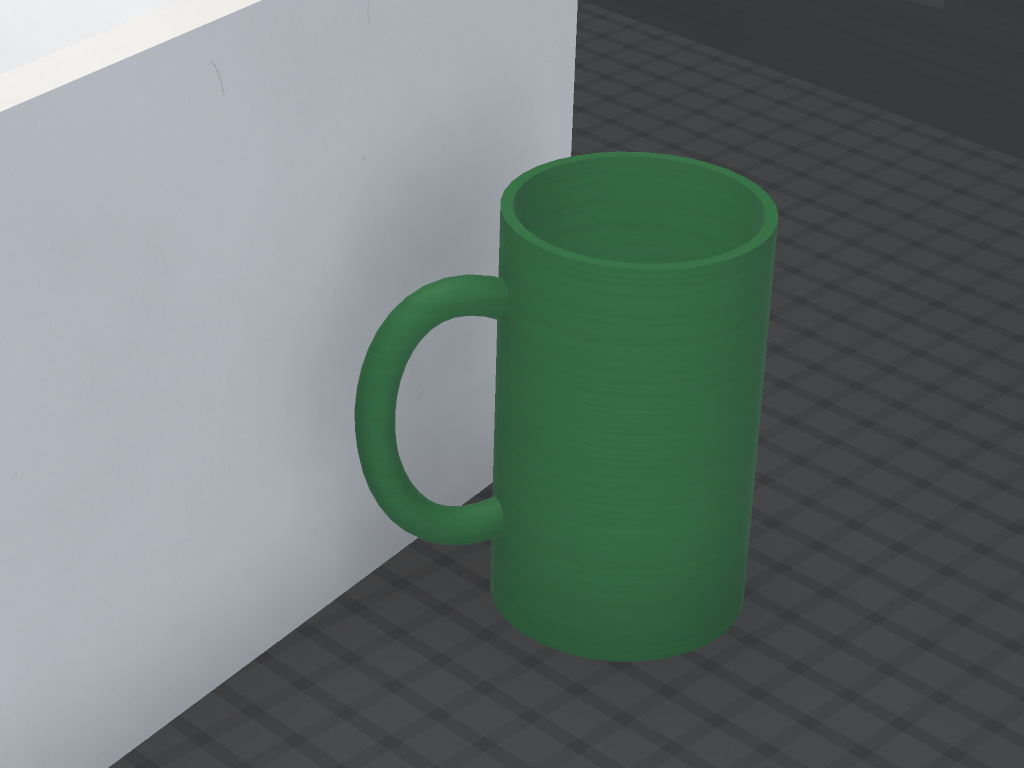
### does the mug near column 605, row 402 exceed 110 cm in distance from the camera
no

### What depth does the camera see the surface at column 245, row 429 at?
The z-distance from the camera to the surface at column 245, row 429 is 55.9 cm.

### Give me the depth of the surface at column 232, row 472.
The surface at column 232, row 472 is at a depth of 55.9 cm.

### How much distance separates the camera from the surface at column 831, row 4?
By my estimate, the surface at column 831, row 4 is 98.4 cm from the camera.

